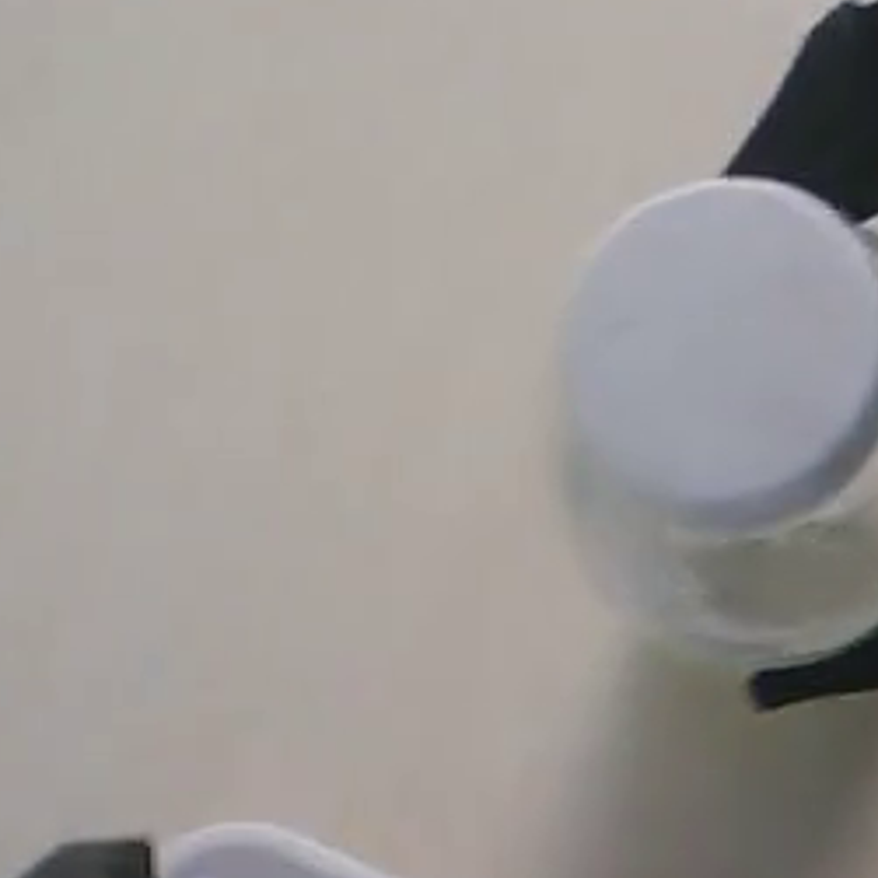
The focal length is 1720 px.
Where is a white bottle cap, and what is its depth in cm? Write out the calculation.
Pixel: (736, 351)
Endpoints: (731, 180), (731, 529)
Apparent span = 529 - 180 = 349 px
Actual span ≈ 4.0 cm
Depth = focal length * actual span / apparent span = 1720 * 4.0 / 349 = 19.7 cm
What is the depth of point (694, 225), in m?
0.198
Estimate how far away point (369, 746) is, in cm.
42.4
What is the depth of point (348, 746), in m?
0.425
